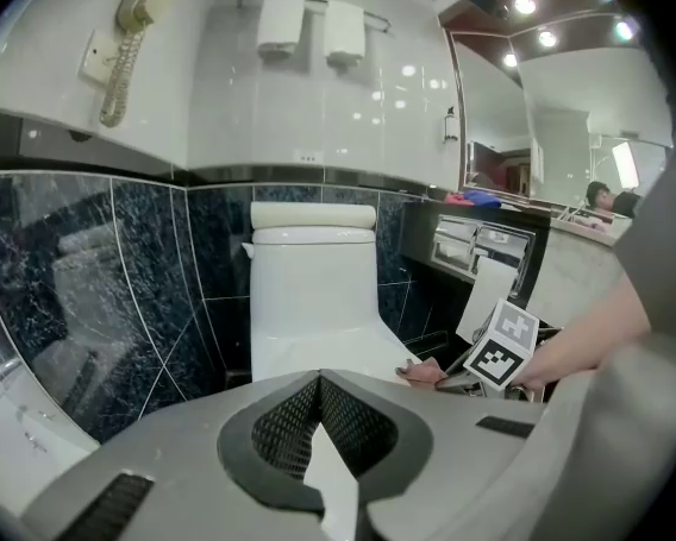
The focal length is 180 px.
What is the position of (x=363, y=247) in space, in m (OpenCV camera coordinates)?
(0.072, -0.064, 0.505)

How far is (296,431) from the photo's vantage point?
0.236 feet

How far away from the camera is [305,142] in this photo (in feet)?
1.713

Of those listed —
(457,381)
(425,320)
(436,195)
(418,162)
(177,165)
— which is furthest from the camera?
(425,320)

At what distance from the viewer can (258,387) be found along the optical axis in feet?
0.251

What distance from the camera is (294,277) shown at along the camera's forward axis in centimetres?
45.5

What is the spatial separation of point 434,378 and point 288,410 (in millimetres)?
329

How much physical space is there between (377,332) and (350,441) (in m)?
0.487

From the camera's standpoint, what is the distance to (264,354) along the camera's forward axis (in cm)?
40.2

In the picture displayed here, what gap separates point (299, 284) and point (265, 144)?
46.2cm

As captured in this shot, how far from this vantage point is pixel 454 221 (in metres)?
0.519

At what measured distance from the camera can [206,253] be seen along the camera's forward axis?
1.714ft

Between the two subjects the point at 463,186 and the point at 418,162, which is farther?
the point at 463,186

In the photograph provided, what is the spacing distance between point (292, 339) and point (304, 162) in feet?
1.843

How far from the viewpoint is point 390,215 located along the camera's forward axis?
721 millimetres

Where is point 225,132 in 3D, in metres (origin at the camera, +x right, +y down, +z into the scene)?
(-0.339, -0.445, 0.423)

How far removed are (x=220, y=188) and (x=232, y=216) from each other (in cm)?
10.2

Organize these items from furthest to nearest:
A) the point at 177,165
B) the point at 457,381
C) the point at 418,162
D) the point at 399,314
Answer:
the point at 399,314
the point at 418,162
the point at 177,165
the point at 457,381

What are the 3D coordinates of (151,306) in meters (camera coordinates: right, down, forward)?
(-0.394, 0.072, 0.261)

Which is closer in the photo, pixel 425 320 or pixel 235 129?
pixel 235 129

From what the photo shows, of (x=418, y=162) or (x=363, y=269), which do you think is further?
(x=418, y=162)

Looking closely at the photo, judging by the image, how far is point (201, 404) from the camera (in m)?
0.052

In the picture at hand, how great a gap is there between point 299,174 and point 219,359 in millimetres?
820
